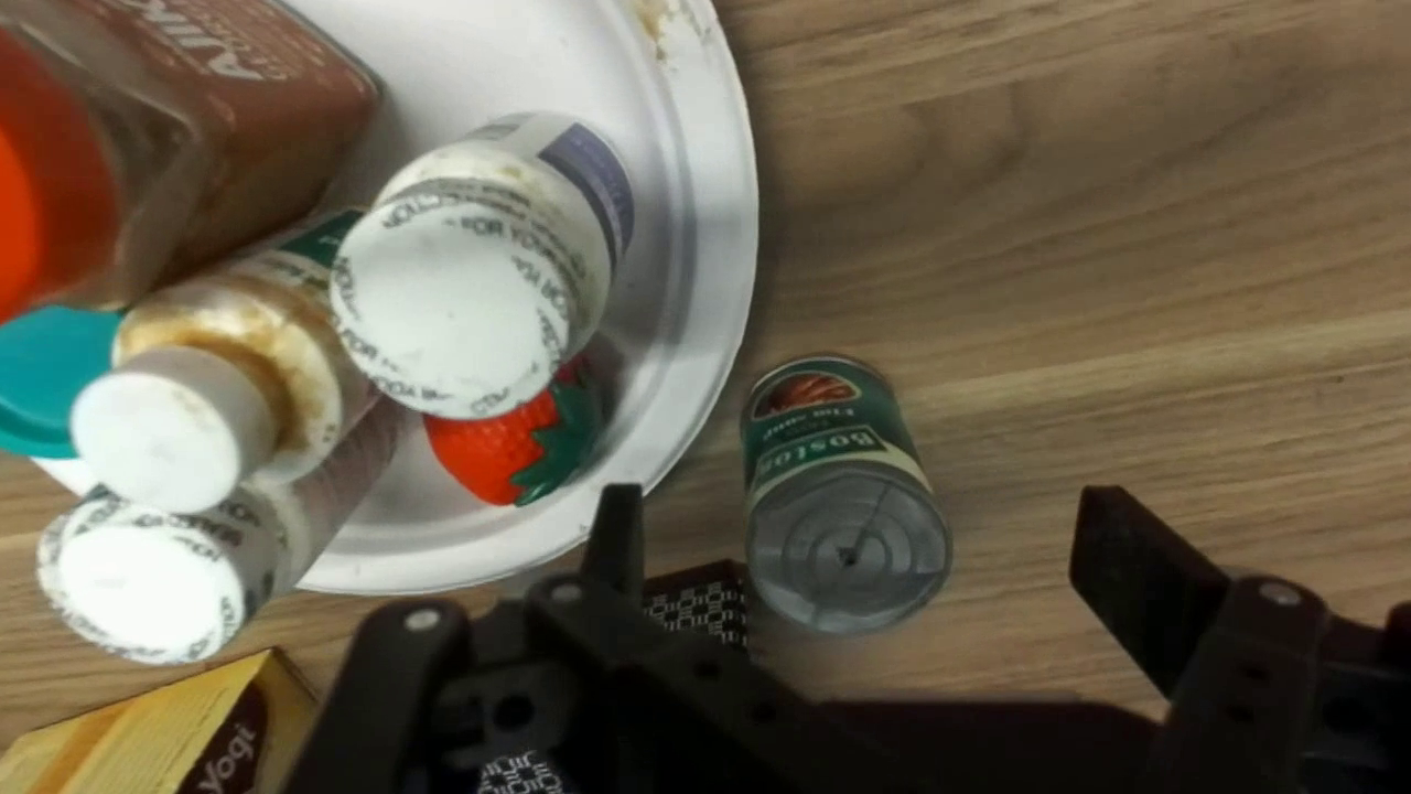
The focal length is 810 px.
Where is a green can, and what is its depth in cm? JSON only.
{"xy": [850, 533], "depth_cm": 17.5}
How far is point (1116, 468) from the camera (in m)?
0.241
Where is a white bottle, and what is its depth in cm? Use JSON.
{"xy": [482, 251], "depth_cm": 12.8}
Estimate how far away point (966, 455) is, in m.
0.240
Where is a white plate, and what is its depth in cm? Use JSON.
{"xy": [620, 62], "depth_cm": 18.5}
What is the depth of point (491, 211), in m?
0.127
